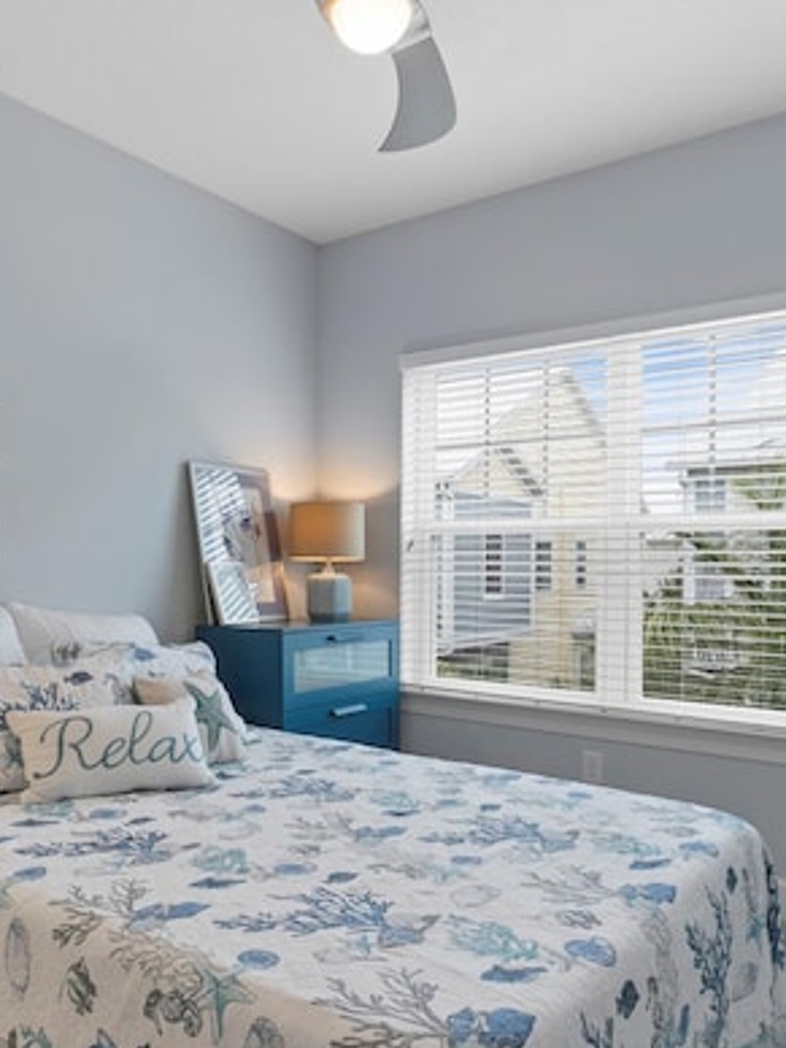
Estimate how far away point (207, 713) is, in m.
2.57
